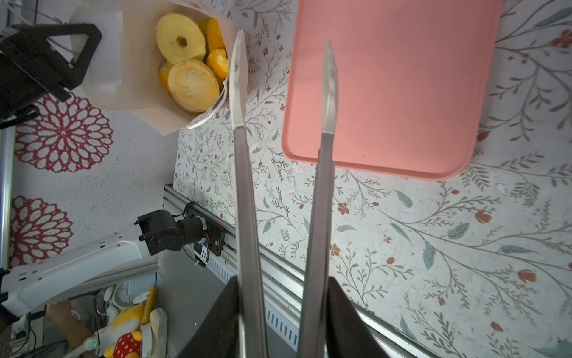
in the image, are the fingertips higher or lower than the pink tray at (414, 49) lower
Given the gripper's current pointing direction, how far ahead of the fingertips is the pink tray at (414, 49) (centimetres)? 22.9 cm
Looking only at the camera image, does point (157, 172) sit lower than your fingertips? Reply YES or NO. NO
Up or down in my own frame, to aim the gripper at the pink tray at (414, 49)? up
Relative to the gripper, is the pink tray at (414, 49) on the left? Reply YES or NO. NO
